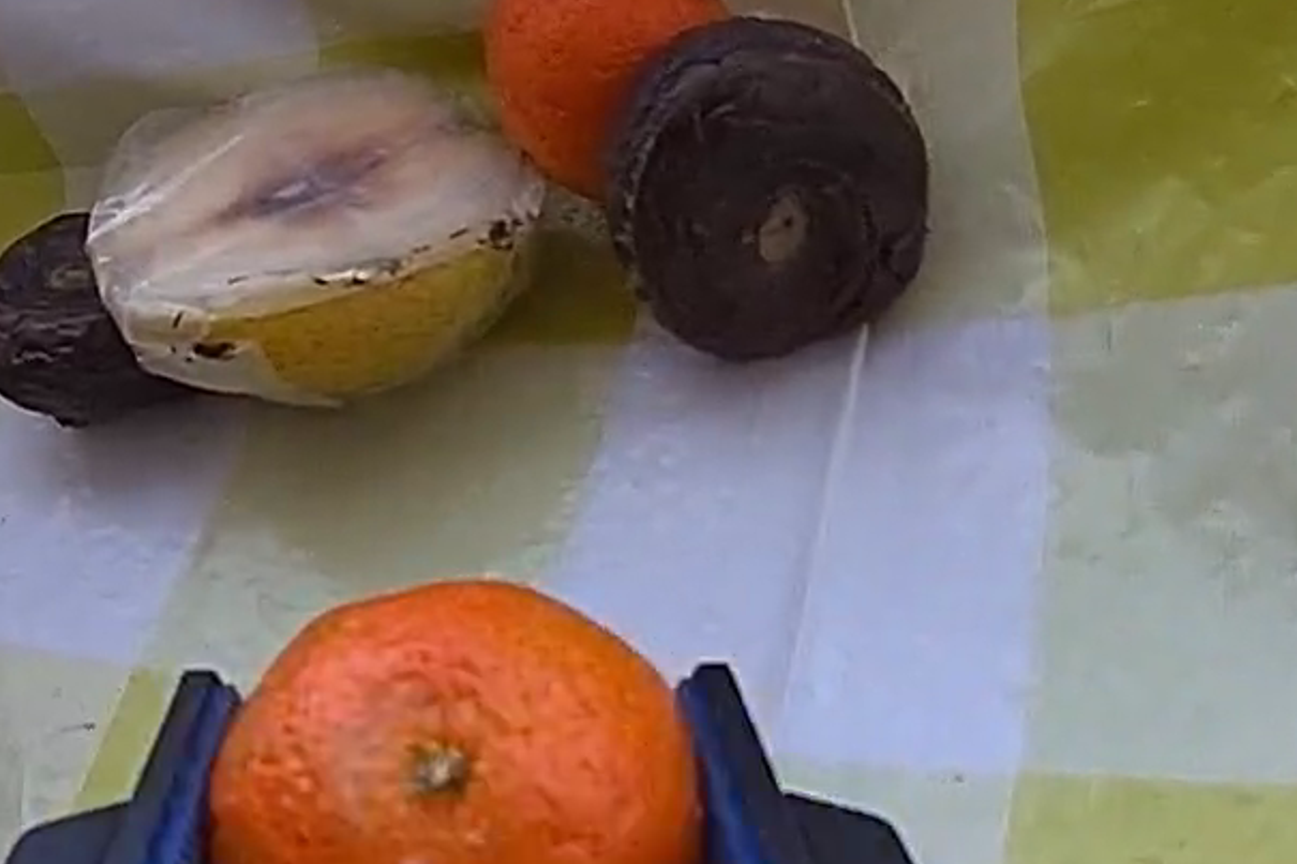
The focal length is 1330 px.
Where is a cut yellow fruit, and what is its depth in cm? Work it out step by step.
Position in the image: (307, 245)
Endpoints: (102, 297), (539, 186)
Span in the image = √((539 − 102)² + (297 − 186)²) = 451 px
Actual span ≈ 5.9 cm
Distance from the camera = focal length × actual span ÷ span in the image = 1330 × 5.9 ÷ 451 = 17.4 cm
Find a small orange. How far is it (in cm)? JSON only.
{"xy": [449, 807], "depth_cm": 9.3}
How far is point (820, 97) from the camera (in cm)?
14.5
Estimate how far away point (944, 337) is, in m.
0.15
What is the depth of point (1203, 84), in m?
0.14
